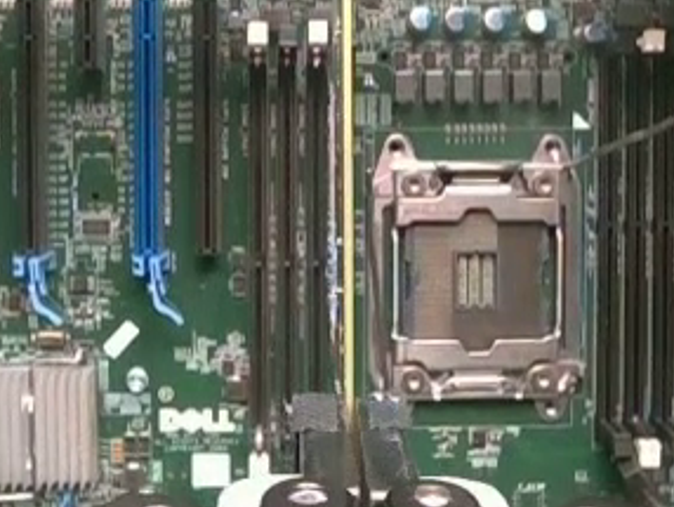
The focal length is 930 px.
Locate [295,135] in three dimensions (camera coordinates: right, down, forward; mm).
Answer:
(-15, -42, 326)

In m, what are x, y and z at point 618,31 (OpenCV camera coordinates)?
(0.100, -0.079, 0.330)

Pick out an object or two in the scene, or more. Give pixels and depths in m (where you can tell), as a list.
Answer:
- empty processor socket (479, 274): 0.336 m
- ram (352, 180)

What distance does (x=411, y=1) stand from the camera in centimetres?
32.4

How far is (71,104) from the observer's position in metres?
0.32

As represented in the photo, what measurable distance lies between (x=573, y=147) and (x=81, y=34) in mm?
178

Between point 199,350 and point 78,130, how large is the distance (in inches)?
3.49

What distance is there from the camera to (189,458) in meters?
0.34

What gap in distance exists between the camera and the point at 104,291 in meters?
0.33

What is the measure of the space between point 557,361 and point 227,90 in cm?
15.2

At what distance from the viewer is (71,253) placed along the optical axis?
32.7 centimetres

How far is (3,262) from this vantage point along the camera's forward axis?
12.81 inches

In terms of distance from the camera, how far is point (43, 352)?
0.33 metres

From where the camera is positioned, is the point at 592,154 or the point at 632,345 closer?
the point at 592,154

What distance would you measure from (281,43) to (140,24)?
5.0 centimetres

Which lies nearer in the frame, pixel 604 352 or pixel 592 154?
pixel 592 154

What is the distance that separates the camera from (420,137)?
0.33 metres
